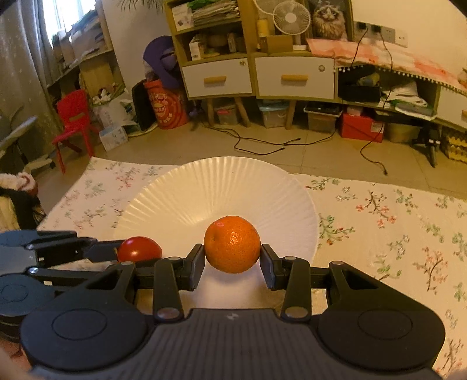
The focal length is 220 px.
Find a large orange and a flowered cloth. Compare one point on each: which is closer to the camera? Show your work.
Large orange: at (232, 243), depth ≈ 12.7 cm
Flowered cloth: at (401, 235), depth ≈ 18.5 cm
Comparison: 12.7 < 18.5
Closer: large orange
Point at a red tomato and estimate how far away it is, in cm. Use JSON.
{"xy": [137, 248], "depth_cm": 15.7}
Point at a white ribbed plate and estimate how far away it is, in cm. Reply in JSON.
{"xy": [172, 211], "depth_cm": 25.3}
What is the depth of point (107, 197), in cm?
33.2
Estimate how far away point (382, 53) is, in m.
0.610
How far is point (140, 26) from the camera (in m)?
1.041
